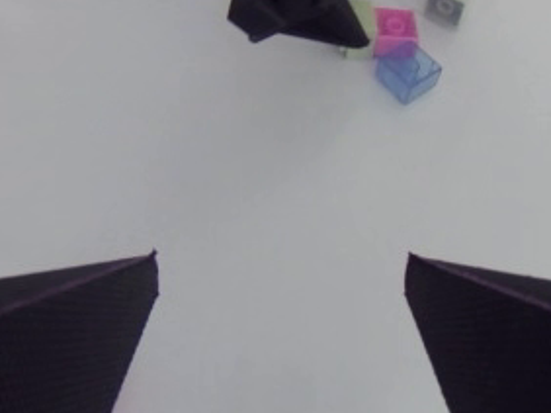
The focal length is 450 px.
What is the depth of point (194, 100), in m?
0.298
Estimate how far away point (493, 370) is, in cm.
6.6
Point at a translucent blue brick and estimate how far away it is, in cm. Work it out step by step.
Location: (407, 69)
Endpoints: (389, 53), (426, 91)
Size in the image = sqrt((426 - 389)**2 + (91 - 53)**2) = 53 px
Actual size ~ 3.5 cm
Distance from the camera = focal length * actual size / size in the image = 450 * 3.5 / 53 = 29.7 cm
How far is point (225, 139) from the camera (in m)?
0.282
